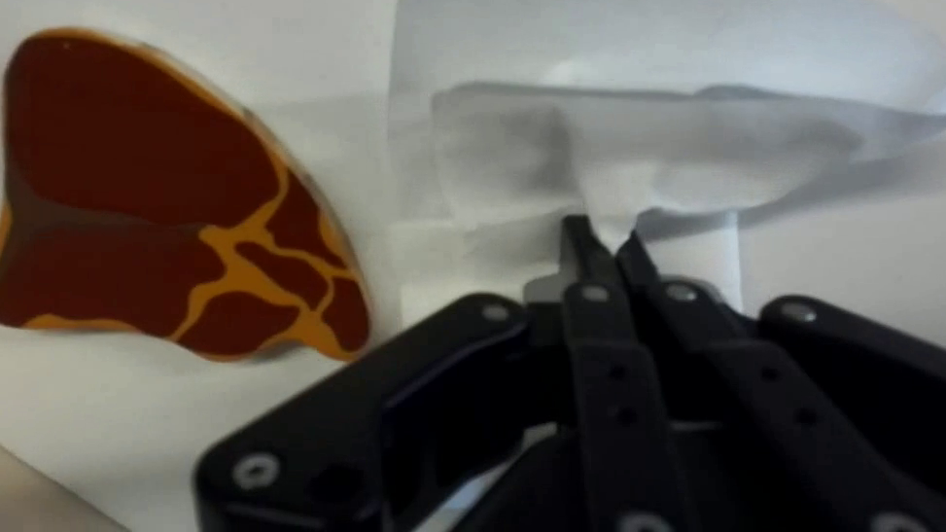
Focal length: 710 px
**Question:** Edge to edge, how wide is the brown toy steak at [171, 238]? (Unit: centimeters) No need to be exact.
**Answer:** 7 cm

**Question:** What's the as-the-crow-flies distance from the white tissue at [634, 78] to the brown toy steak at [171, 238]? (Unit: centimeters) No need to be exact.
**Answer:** 11 cm

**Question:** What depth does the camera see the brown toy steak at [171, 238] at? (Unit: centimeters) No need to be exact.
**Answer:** 15 cm

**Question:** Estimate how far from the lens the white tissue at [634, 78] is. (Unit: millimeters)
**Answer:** 159 mm

